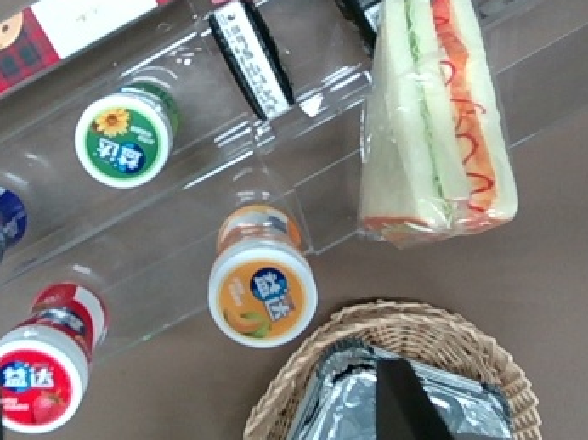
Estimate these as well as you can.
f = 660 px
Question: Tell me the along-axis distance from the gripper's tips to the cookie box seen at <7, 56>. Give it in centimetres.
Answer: 28.3

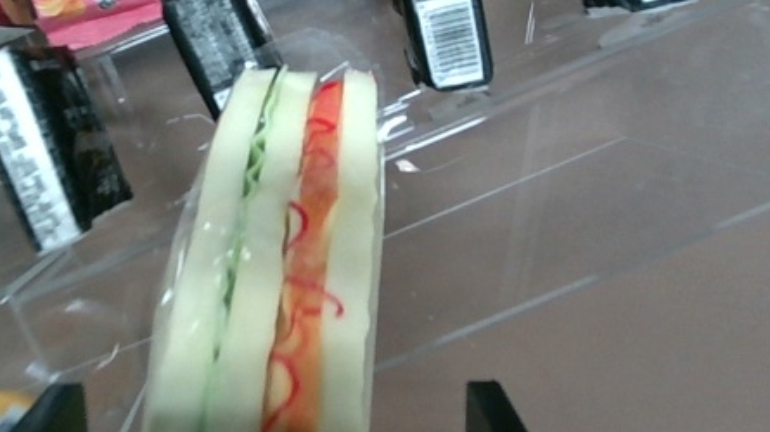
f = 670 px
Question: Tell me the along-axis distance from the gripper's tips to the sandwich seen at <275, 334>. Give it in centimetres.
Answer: 1.4

